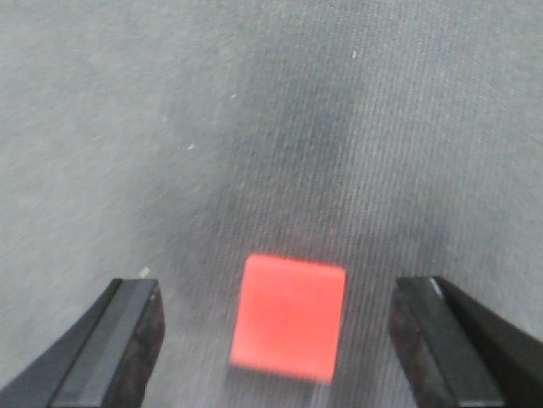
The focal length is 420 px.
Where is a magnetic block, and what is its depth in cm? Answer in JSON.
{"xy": [291, 299], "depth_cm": 14.2}
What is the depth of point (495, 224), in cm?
17.2
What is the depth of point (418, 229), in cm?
17.4
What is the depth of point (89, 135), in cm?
19.7
